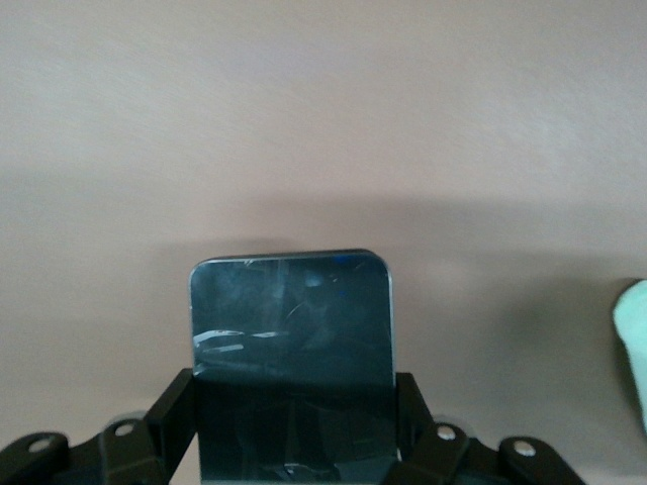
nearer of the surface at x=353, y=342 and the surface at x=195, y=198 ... The surface at x=353, y=342
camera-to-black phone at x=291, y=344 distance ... 143 millimetres
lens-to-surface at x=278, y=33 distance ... 178 millimetres
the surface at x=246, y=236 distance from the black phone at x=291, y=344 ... 72 millimetres
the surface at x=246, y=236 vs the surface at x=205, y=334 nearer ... The surface at x=205, y=334
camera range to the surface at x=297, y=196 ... 193 millimetres
